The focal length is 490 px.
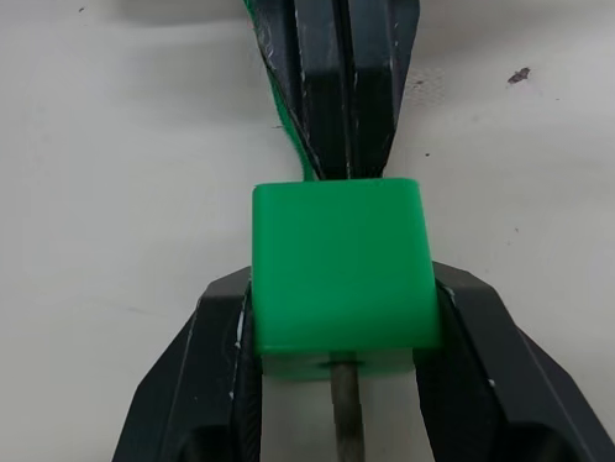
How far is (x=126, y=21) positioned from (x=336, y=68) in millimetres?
73

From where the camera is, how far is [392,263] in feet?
0.246

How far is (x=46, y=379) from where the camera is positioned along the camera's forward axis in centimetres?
9.5

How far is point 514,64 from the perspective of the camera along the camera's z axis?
127mm

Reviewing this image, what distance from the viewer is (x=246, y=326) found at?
2.78 inches

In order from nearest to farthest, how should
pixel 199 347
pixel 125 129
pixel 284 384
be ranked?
pixel 199 347, pixel 284 384, pixel 125 129

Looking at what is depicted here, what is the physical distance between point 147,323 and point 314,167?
0.154 feet

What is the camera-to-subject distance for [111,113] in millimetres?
120

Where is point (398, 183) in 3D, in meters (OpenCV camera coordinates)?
(0.015, -0.008, 0.082)

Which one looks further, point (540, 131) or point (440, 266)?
point (540, 131)

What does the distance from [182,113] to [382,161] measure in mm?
54

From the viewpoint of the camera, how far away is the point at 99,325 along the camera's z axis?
9.9 cm

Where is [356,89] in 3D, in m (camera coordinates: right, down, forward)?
(0.009, -0.027, 0.092)

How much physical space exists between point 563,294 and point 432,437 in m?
0.047

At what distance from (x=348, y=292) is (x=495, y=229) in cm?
5.0

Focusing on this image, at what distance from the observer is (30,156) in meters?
0.116

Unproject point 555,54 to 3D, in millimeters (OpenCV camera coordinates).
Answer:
(65, -46, 129)

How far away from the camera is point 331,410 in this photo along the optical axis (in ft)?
0.281

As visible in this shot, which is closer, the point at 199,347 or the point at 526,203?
the point at 199,347

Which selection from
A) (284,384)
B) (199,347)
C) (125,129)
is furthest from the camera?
(125,129)

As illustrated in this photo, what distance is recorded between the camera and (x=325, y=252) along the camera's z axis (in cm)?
7.5

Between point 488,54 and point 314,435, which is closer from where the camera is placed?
point 314,435

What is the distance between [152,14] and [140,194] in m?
0.056
